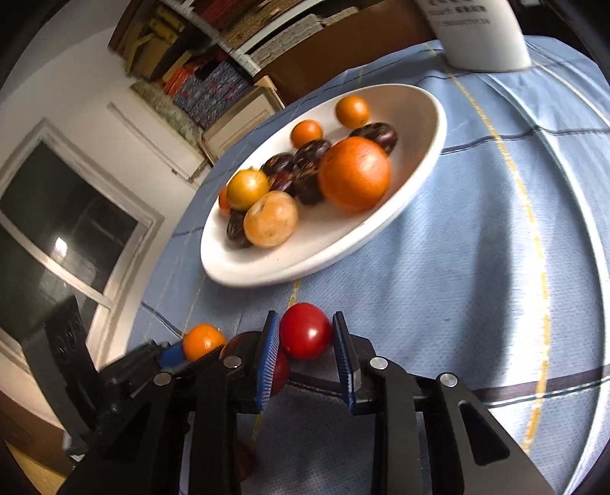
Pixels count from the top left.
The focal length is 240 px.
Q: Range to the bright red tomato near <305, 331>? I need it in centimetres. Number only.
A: 11.2
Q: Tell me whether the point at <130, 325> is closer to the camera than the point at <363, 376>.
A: no
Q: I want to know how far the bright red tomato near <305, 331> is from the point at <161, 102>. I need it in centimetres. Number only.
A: 172.0
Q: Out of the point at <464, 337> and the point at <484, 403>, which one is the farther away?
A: point at <464, 337>
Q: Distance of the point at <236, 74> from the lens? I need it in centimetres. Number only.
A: 95.3
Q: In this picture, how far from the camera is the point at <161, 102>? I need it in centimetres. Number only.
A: 106.1
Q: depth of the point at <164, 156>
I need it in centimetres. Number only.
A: 114.9
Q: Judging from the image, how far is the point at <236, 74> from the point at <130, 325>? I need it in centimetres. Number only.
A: 148.7
